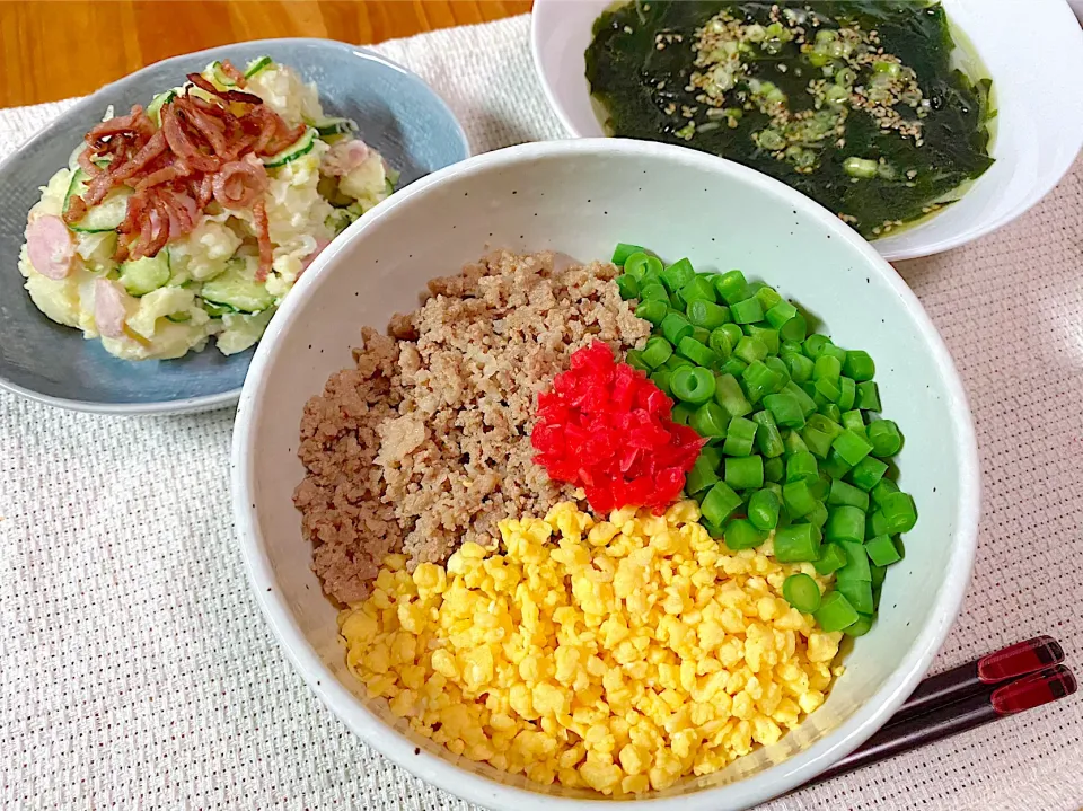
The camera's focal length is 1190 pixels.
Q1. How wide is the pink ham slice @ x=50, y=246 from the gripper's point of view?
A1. 20 mm

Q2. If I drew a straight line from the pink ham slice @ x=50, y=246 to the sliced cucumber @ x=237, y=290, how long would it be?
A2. 56 mm

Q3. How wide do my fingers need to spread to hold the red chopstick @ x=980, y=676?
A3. 9 mm

